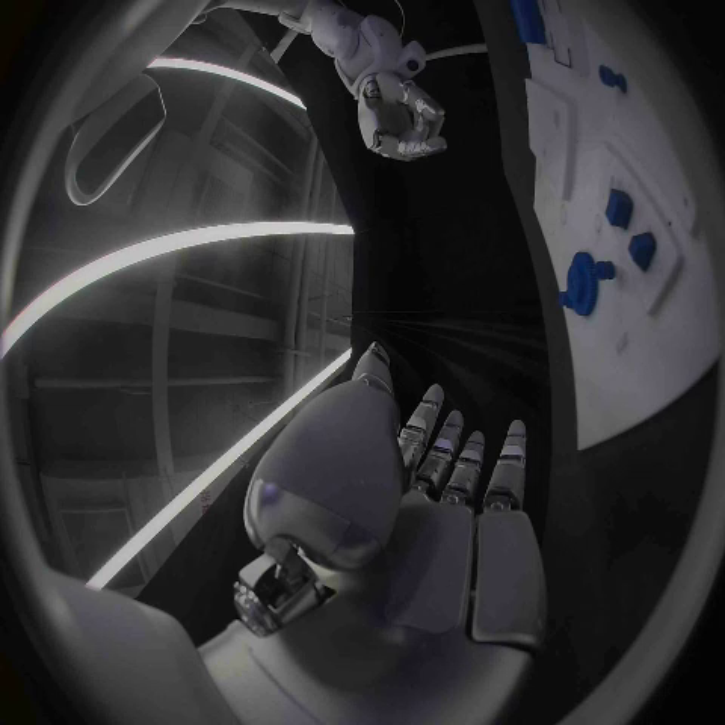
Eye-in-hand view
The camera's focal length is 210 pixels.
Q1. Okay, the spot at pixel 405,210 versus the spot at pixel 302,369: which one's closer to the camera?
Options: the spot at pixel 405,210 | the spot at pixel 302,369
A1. the spot at pixel 405,210

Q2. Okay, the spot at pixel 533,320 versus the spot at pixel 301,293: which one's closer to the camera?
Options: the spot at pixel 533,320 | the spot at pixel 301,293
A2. the spot at pixel 533,320

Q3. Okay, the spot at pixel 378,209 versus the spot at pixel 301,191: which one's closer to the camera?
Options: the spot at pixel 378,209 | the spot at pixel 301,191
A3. the spot at pixel 378,209

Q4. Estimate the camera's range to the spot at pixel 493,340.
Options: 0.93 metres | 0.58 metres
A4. 0.93 metres

